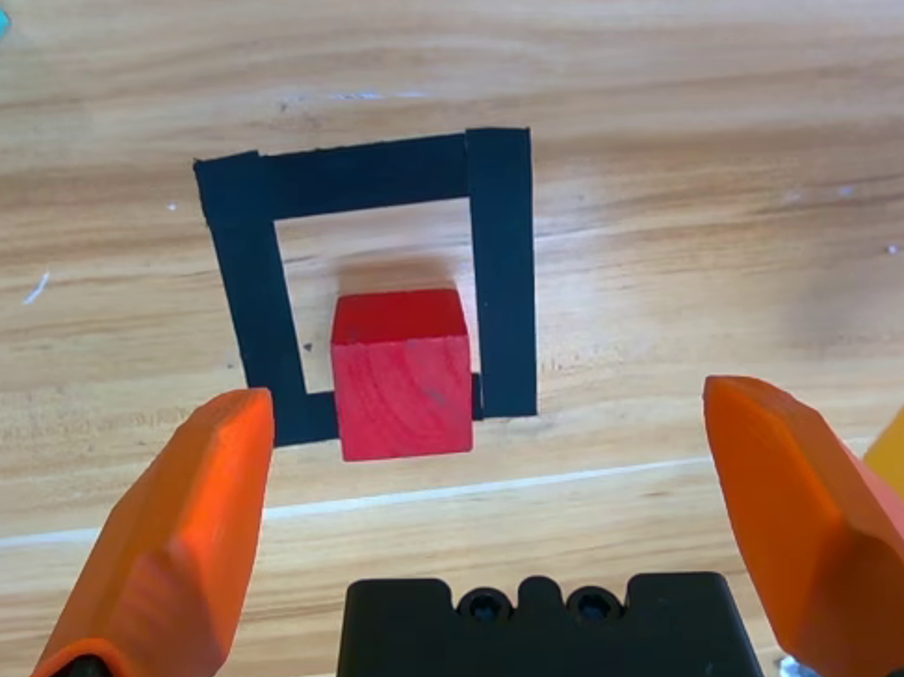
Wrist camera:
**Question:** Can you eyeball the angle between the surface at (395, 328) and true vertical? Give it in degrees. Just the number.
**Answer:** 1

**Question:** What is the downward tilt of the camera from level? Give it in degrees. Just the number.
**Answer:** 66

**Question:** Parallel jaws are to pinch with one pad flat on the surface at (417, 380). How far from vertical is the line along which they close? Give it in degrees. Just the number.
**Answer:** 1

